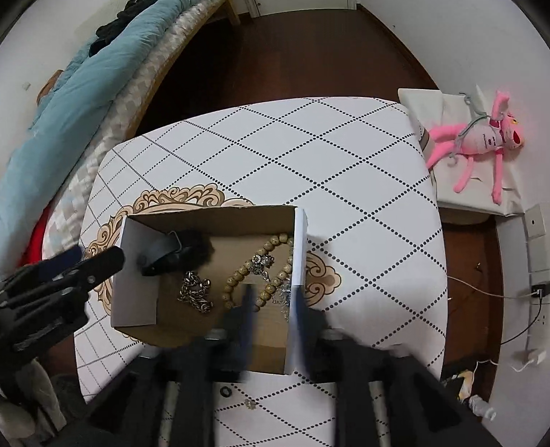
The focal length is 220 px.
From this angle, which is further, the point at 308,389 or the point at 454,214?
the point at 454,214

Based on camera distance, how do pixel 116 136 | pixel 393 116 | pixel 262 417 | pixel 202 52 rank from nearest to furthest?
pixel 262 417, pixel 393 116, pixel 116 136, pixel 202 52

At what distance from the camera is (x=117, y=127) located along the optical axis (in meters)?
0.407

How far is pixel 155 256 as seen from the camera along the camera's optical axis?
0.612ft

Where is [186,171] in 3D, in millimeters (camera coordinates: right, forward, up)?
(-118, 277, 70)

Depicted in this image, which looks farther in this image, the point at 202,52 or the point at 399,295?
the point at 202,52

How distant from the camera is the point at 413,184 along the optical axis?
0.687 ft

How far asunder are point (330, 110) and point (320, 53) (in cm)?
105.6

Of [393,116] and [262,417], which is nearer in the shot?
[262,417]

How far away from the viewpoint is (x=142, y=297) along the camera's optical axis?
0.202 m

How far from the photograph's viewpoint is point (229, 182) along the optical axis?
0.256 metres

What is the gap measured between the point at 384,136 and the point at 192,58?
1.601 metres

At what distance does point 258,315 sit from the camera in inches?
7.89

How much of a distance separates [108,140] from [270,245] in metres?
0.481

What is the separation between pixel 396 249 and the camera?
19.5 centimetres

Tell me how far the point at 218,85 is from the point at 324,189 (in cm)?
109.8

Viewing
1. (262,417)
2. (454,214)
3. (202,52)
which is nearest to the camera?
(262,417)

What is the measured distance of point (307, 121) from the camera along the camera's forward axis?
10.32 inches

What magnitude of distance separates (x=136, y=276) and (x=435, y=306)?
1.013ft

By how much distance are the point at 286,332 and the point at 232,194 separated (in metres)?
0.159

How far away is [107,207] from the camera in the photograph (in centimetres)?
29.9

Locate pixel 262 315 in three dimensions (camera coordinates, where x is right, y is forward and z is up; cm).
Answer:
(-1.2, 20.0, -8.8)

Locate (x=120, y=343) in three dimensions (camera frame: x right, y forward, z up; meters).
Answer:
(-0.218, 0.222, -0.165)
